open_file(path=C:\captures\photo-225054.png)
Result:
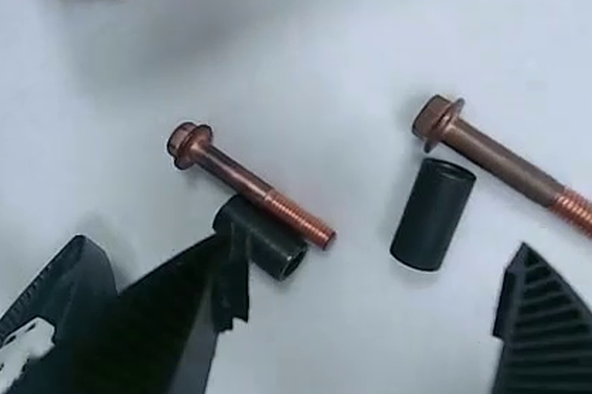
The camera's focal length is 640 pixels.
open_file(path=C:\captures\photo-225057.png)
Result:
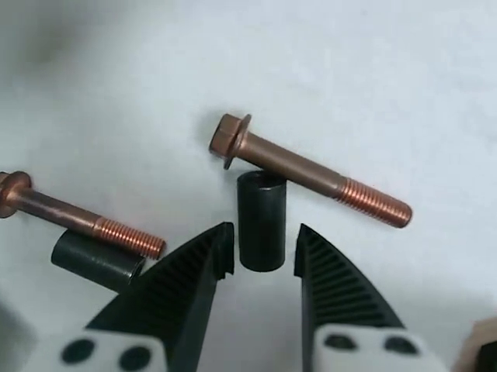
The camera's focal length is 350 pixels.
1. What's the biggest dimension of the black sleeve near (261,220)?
About 3.8 centimeters.
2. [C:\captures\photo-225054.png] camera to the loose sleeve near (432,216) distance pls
About 19.9 centimeters.
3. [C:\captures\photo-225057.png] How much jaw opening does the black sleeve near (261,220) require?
About 1.8 centimeters.
